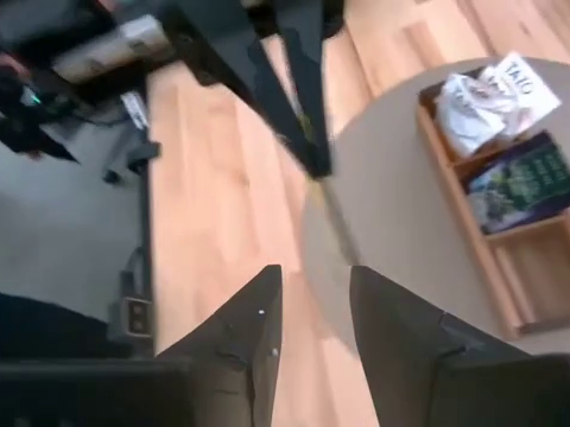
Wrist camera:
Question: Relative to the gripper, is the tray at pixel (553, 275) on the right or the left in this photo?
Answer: right

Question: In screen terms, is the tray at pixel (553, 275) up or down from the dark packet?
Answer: down

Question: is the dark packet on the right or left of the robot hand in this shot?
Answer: right

